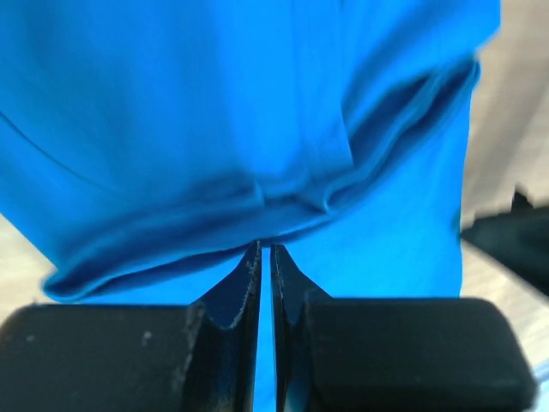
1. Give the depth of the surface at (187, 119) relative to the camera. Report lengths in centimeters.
13.8
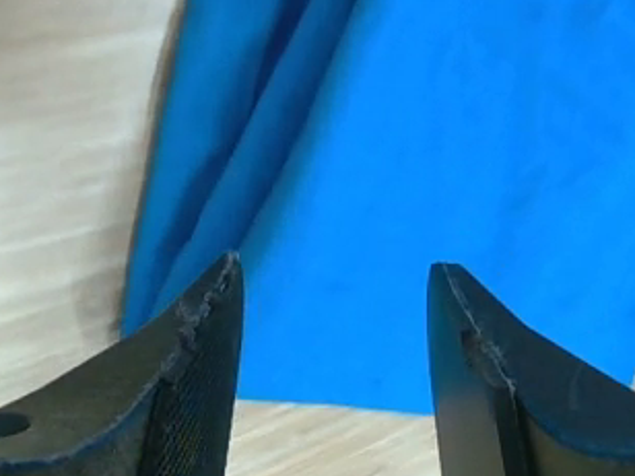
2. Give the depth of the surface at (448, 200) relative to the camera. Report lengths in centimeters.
26.9
